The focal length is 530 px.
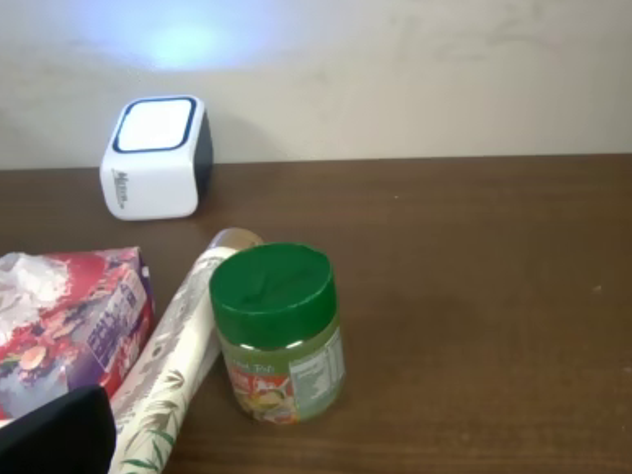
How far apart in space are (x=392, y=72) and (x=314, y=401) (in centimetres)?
39.5

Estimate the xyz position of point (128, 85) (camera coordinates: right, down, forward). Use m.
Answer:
(-0.212, -0.173, 0.624)

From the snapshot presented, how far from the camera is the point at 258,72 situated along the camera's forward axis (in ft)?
1.952

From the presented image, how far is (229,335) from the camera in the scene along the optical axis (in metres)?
0.280

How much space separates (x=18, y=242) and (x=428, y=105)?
439 millimetres

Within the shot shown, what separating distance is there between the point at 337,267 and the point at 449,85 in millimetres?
266

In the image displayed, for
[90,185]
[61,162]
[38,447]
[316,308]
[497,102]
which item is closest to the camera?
[38,447]

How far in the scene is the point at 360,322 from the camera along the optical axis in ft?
1.237

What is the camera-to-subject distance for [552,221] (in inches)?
18.35

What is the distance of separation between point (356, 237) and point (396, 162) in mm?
172

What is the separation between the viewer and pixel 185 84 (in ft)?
2.016

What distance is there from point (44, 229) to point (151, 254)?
137 millimetres

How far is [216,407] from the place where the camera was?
32.5cm

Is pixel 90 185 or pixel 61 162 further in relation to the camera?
pixel 61 162

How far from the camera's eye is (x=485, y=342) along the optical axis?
344 mm

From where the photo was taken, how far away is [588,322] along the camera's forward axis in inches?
13.67

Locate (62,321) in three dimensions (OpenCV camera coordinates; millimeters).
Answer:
(-144, 48, 323)

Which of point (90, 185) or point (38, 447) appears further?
point (90, 185)

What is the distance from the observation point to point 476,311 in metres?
0.373

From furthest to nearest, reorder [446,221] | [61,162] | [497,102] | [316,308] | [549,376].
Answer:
[61,162]
[497,102]
[446,221]
[549,376]
[316,308]

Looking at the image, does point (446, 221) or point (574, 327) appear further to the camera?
point (446, 221)

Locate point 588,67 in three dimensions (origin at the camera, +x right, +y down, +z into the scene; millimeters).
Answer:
(295, -183, 537)

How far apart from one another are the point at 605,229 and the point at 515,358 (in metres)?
0.195
